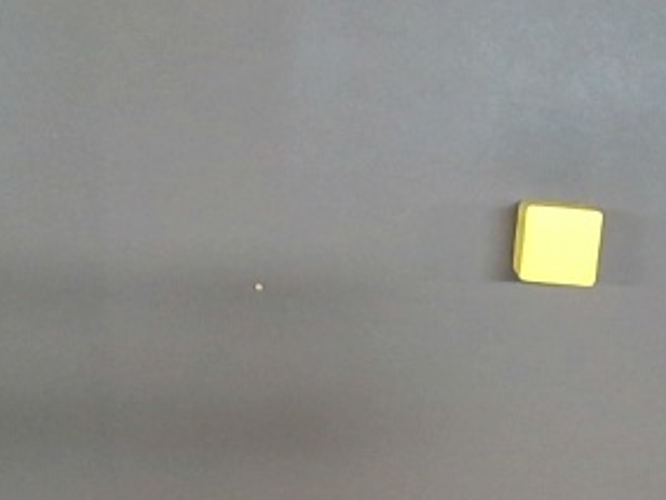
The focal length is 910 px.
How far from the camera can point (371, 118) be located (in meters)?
0.632

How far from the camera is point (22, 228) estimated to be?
26.08 inches

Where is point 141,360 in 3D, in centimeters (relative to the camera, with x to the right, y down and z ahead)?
(-13.6, 8.0, 66.5)

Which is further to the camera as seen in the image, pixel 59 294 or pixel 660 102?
pixel 59 294

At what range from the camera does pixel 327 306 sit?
2.126ft

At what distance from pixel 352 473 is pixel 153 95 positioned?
11.84 inches

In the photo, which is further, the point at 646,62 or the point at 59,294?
the point at 59,294

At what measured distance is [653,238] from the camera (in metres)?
0.621

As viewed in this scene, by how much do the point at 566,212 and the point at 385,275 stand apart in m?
0.135

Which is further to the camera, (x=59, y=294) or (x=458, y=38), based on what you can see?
(x=59, y=294)

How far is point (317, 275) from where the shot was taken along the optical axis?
0.646m

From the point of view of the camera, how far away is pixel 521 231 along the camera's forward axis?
0.594 m

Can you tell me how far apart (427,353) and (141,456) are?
8.83 inches

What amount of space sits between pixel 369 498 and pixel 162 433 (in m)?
0.159

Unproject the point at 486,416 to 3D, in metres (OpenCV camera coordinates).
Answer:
(0.112, 0.121, 0.645)

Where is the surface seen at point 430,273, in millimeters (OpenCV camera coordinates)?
(69, 17, 639)

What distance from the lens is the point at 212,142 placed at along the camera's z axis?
2.112ft

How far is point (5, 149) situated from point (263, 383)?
24.1 cm

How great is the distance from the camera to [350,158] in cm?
63.6

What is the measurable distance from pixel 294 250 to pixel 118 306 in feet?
0.435

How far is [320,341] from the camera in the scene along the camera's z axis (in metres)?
0.651
